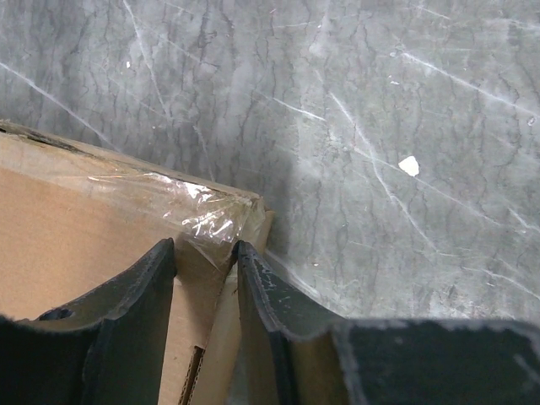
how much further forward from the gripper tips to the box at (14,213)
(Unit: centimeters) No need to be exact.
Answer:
Approximately 3 cm
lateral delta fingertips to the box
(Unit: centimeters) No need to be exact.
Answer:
10 cm left
